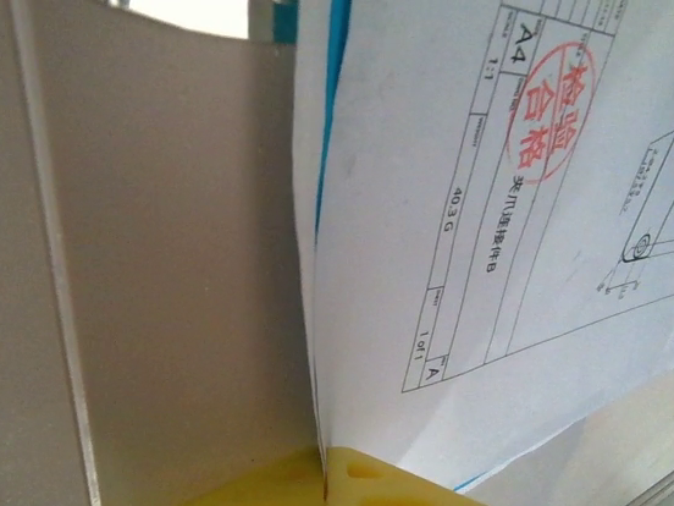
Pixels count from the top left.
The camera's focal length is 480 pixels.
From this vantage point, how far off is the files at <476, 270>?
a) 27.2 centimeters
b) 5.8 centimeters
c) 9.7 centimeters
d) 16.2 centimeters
c) 9.7 centimeters
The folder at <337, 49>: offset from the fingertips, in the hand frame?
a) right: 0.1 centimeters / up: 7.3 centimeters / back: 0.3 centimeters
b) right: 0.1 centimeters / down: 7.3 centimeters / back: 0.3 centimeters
a) right: 0.1 centimeters / up: 7.3 centimeters / back: 0.3 centimeters
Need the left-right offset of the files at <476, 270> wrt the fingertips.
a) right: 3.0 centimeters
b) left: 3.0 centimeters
a) right: 3.0 centimeters
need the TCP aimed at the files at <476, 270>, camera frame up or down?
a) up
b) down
a) up
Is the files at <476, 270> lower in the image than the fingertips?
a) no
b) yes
a) no
